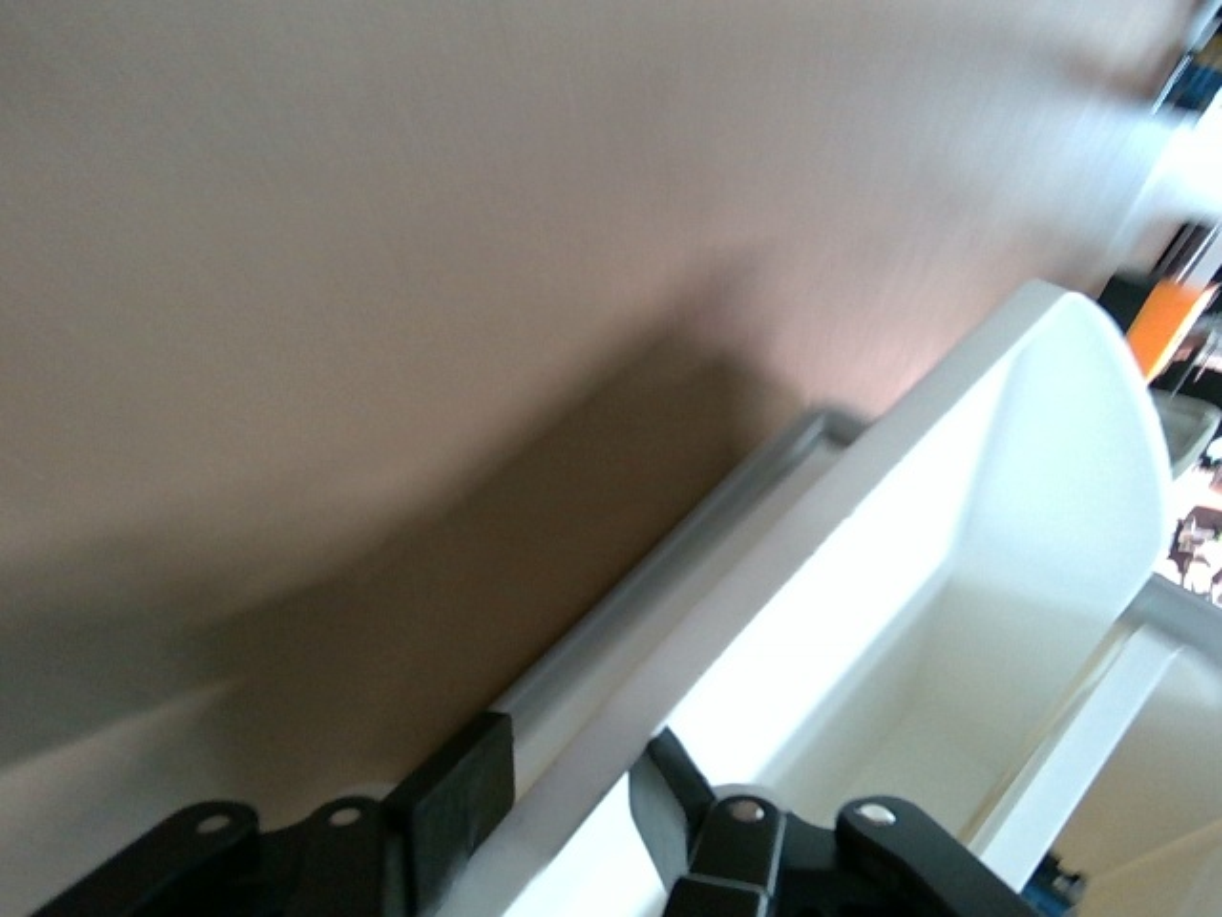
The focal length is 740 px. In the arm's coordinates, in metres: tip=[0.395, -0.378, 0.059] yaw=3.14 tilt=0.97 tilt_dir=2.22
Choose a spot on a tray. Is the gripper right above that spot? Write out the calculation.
Tray: pixel (993, 478)
Spot straight below the gripper: (415, 572)
Gap right in the image ~ 0.187 m
Gap up in the image ~ -0.039 m (as if seen from straight overhead; perspective puts the point's pixel above the landing spot)
Image right, in the arm's axes = (cos(yaw), sin(yaw)) = (cos(3.14), sin(3.14)) = (-1.000, 0.002)
Image up, in the arm's axes = (-sin(yaw), cos(yaw)) = (-0.002, -1.000)
Move = gap right * image right + gap up * image up = 0.187 * (-1.000, 0.002) + (-0.039) * (-0.002, -1.000) = (-0.187, 0.039) m
New position = tip + move = (0.395, -0.378) + (-0.187, 0.039) = (0.208, -0.339) m
Distance to move = sqrt((-0.187)**2 + 0.039**2) = 0.191 m
Lined up (within 0.02 m)? 0.191 >= 0.02, so no
